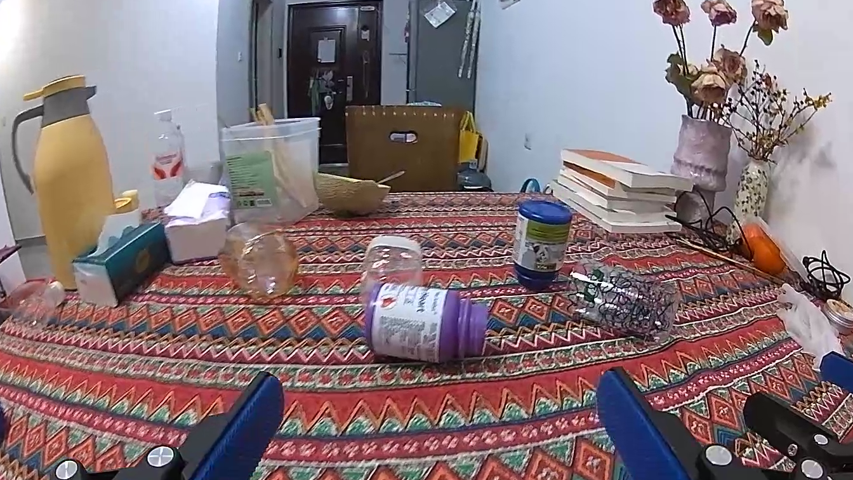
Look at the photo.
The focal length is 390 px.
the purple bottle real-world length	10 cm
